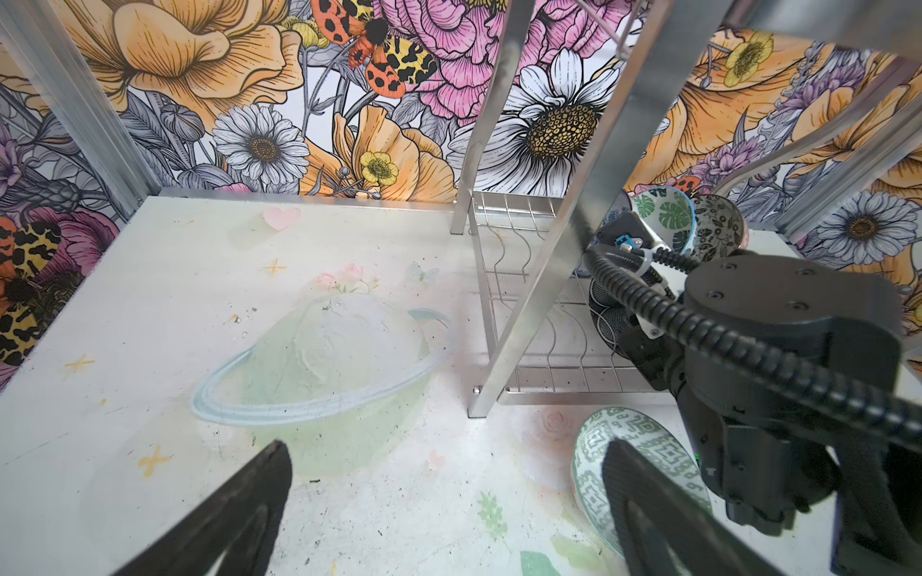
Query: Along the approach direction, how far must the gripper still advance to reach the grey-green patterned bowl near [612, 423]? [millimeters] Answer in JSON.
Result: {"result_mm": 163}
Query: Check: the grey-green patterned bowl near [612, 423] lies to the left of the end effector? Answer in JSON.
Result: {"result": false}
